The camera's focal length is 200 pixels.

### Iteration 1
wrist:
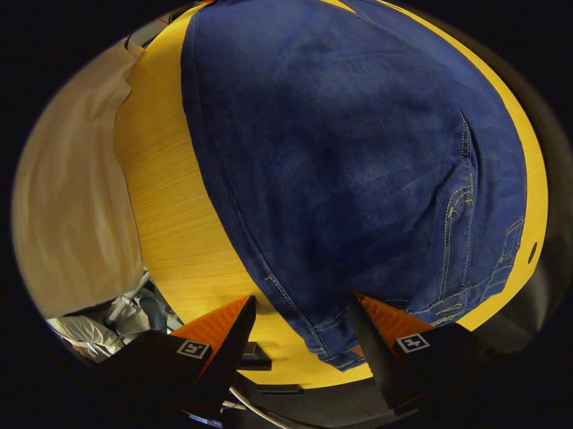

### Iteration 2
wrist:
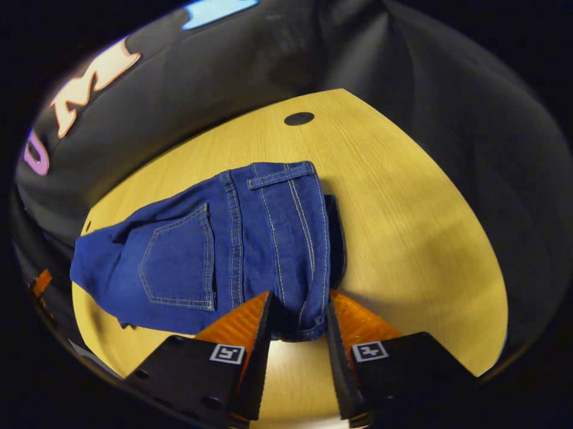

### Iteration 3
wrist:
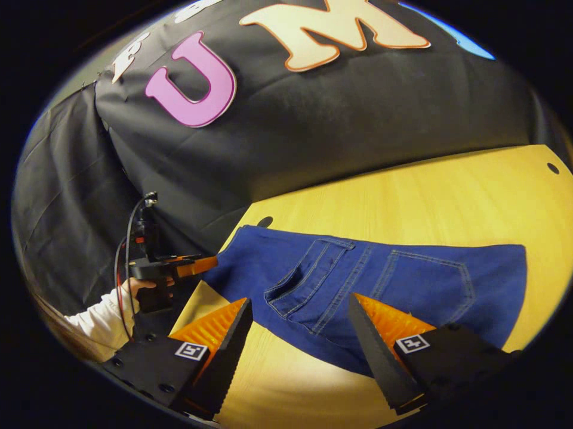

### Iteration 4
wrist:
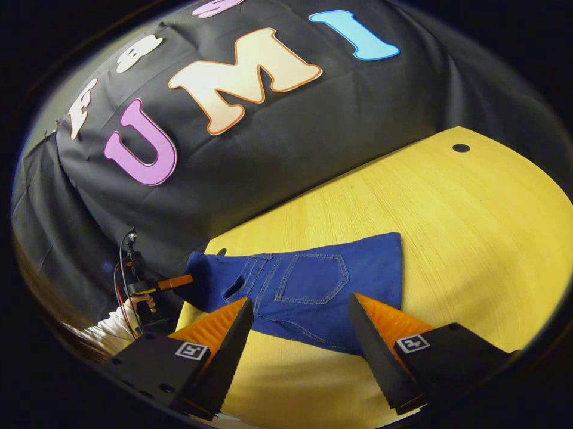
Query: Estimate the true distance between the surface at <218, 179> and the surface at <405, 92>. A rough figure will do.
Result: roughly 669 millimeters
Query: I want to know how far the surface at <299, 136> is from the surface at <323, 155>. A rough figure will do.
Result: roughly 95 millimeters
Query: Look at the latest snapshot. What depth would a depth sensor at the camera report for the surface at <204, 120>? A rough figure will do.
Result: roughly 455 millimeters
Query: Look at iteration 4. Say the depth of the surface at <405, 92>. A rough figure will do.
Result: roughly 371 millimeters
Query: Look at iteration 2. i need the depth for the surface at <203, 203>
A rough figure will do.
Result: roughly 177 millimeters
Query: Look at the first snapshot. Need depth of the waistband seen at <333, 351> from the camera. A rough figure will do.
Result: roughly 139 millimeters
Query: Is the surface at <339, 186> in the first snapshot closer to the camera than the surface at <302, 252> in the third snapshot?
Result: yes
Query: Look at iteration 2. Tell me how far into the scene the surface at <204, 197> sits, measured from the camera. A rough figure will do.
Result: roughly 174 millimeters
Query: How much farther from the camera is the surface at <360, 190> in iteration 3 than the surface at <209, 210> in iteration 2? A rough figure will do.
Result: 259 millimeters
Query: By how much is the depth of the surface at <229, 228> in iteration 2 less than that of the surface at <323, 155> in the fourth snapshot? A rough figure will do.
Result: 374 millimeters
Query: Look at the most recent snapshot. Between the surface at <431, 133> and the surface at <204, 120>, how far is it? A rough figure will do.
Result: roughly 714 millimeters
